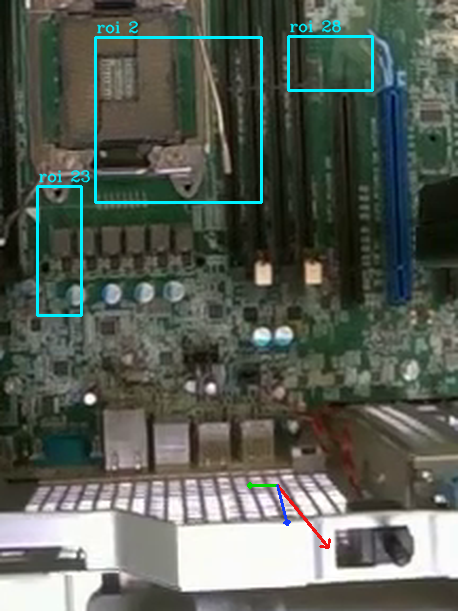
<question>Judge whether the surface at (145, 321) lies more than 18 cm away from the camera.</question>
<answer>yep</answer>
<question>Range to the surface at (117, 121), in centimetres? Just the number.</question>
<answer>35.1</answer>
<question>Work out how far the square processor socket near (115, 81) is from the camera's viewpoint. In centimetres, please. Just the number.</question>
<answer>35.2</answer>
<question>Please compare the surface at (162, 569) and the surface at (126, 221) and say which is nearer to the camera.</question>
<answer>surface at (162, 569)</answer>
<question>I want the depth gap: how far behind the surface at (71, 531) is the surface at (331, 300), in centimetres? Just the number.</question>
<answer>14.0</answer>
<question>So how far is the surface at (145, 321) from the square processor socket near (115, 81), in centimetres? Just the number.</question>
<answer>10.3</answer>
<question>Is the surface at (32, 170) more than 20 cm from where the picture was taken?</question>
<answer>yep</answer>
